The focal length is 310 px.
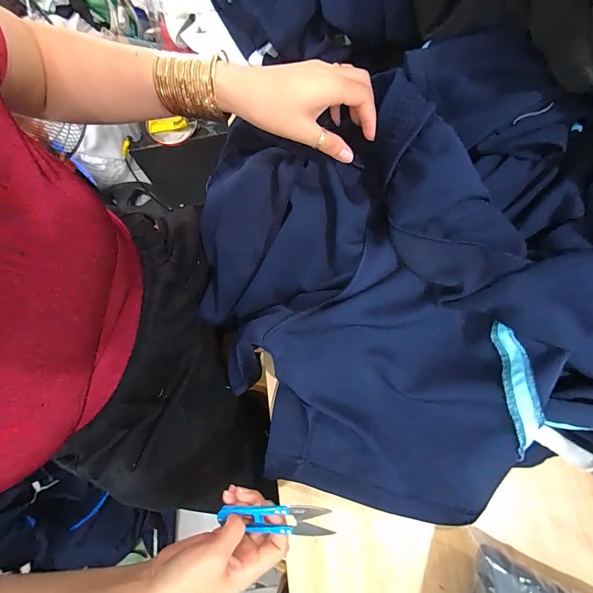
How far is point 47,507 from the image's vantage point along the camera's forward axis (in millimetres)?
841

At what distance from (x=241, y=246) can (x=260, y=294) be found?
6.6cm

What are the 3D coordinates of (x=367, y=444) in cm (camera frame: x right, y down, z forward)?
(8.2, 17.0, 36.1)

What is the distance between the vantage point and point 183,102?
0.943ft

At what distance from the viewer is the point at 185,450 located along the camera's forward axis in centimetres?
42.2

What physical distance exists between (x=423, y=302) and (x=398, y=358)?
0.071m

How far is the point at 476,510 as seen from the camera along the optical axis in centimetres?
33.2

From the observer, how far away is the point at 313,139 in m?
0.292

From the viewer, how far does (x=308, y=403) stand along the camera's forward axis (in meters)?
0.364

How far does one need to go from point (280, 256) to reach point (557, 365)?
283 millimetres

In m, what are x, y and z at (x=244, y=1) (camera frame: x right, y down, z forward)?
(-0.068, -0.387, 0.404)

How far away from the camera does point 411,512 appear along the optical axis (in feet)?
1.134

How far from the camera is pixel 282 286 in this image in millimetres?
380

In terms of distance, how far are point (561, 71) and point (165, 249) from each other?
1.405 feet

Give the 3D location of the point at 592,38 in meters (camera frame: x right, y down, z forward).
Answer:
(0.216, -0.189, 0.227)

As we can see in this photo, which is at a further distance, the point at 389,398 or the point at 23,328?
the point at 389,398

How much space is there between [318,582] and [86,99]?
546 millimetres

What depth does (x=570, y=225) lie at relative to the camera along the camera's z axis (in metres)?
0.288

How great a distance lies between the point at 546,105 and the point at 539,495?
405 mm

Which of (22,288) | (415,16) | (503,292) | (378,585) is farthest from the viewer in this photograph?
(415,16)

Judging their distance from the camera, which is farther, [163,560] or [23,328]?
[163,560]

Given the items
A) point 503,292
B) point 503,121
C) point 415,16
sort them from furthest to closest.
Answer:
1. point 415,16
2. point 503,121
3. point 503,292
